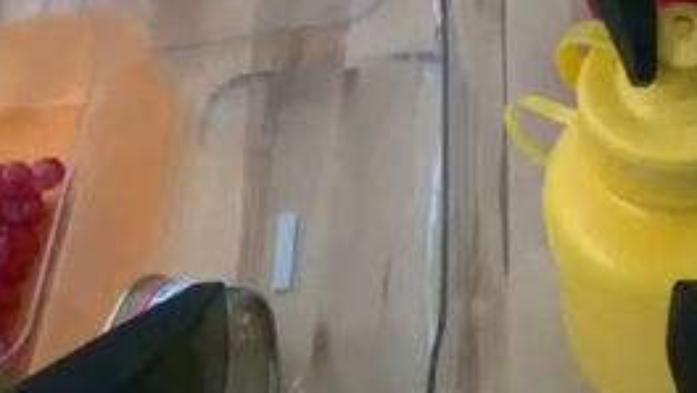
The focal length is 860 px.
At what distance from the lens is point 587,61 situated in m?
0.21

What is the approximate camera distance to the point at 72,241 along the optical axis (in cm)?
37.8

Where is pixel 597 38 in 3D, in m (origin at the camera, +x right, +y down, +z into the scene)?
(0.061, -0.039, 0.204)

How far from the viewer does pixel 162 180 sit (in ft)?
1.51

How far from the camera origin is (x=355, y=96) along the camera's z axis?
450 millimetres

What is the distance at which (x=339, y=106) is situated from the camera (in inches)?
17.72

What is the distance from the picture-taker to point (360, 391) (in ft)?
1.23

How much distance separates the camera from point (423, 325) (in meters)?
0.38

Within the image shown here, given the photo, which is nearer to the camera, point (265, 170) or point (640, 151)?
point (640, 151)

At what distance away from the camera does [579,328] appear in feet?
0.93

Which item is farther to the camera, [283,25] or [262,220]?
[283,25]

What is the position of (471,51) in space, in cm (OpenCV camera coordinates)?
(6.4, -7.6, 44.2)

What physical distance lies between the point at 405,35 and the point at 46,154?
0.22 metres

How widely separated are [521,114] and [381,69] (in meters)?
0.08

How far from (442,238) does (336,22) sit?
152 millimetres

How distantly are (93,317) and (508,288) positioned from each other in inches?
7.34

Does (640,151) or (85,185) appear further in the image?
(85,185)

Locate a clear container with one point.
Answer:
(347, 233)
